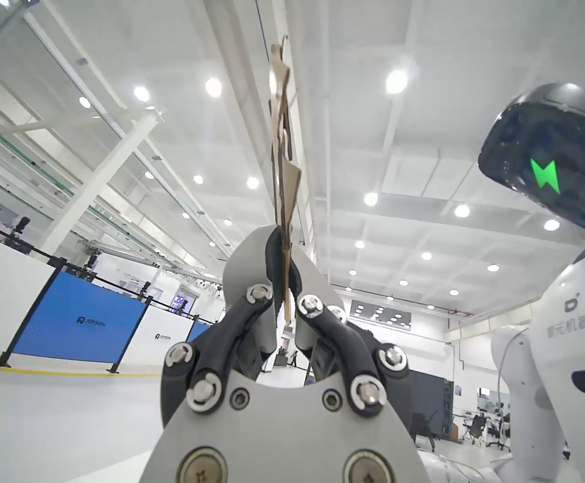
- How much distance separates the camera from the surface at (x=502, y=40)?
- ~4.36 metres
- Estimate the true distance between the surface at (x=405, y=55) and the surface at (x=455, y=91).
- ~1.73 metres
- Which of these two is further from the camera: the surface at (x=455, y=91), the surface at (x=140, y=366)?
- the surface at (x=455, y=91)
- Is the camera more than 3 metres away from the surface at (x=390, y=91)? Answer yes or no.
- yes
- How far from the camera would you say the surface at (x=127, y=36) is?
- ~4.80 metres
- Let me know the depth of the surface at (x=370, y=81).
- ~6.15 metres
